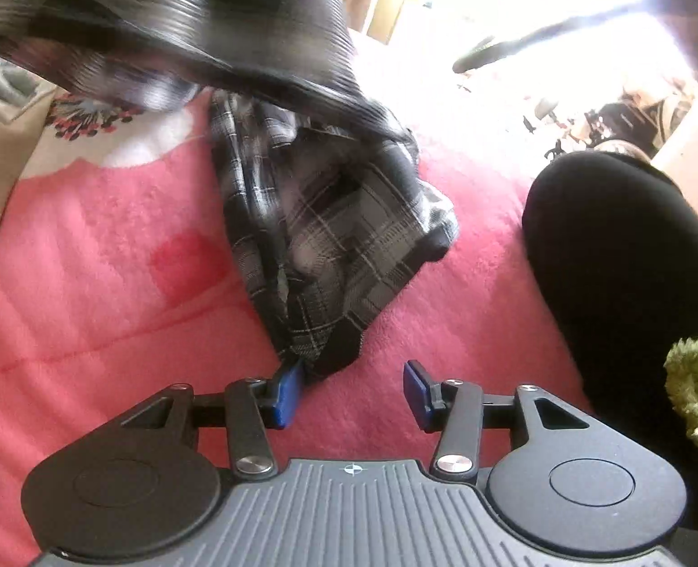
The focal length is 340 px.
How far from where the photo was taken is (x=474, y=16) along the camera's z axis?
4.232 ft

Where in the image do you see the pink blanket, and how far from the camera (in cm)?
[105,269], 14.3 cm

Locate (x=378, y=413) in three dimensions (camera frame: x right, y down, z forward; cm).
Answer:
(1.3, 5.9, 14.8)

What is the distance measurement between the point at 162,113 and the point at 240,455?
254mm

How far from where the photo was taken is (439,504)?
5.0 cm

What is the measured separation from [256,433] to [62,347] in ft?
0.391

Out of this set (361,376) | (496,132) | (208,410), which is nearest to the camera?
(208,410)

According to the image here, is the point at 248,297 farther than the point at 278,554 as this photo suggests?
Yes

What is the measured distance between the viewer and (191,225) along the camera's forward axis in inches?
6.79

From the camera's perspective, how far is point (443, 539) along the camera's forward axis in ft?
0.137

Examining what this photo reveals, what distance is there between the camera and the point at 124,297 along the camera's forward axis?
5.53 inches

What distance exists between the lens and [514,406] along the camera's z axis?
0.296 ft

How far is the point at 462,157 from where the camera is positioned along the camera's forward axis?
0.903 ft

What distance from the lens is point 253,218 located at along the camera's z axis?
160 mm

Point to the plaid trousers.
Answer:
[326,243]

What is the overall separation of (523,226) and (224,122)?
22.8 centimetres

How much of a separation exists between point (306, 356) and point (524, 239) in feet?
0.613

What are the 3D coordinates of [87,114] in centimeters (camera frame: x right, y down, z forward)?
(-21.5, -14.1, 19.6)

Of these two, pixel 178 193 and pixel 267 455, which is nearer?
pixel 267 455

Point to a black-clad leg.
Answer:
(624,269)
